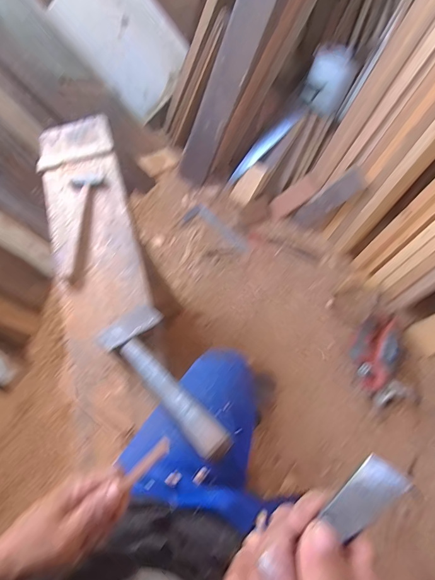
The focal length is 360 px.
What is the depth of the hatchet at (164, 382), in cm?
60.1
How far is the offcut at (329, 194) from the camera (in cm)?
135.2
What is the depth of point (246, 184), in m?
1.497
